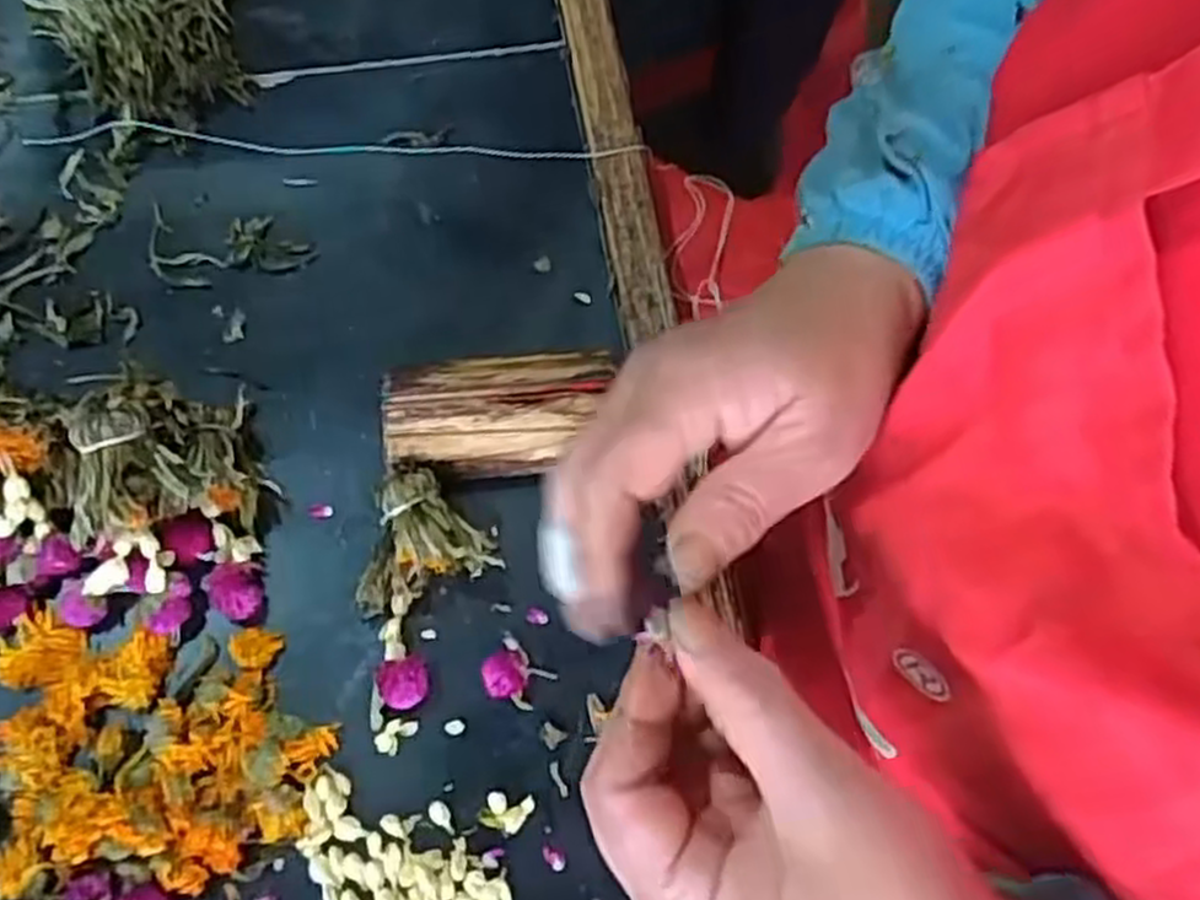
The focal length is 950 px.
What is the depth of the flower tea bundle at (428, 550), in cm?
38.2
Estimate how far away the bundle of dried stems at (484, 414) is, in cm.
39.9
